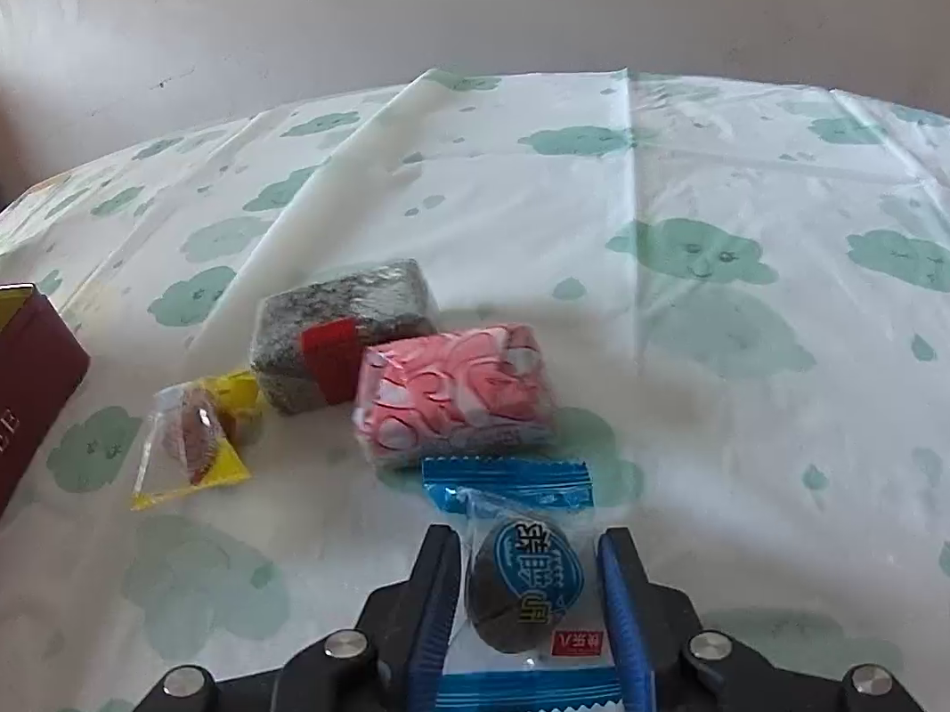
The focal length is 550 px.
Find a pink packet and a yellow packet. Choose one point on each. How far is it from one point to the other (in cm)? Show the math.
Pink packet: pixel (464, 393), depth ≈ 13.7 cm
Yellow packet: pixel (197, 421), depth ≈ 14.4 cm
Offset across the image ≈ 8.4 cm
Depth offset = 14.4 − 13.7 = 0.7 cm
Straight-line distance = √(offset across the image² + depth offset²) = √(8.4² + 0.7²) = 8.4 cm
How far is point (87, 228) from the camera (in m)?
0.330
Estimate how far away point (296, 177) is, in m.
0.297
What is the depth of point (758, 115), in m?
0.303
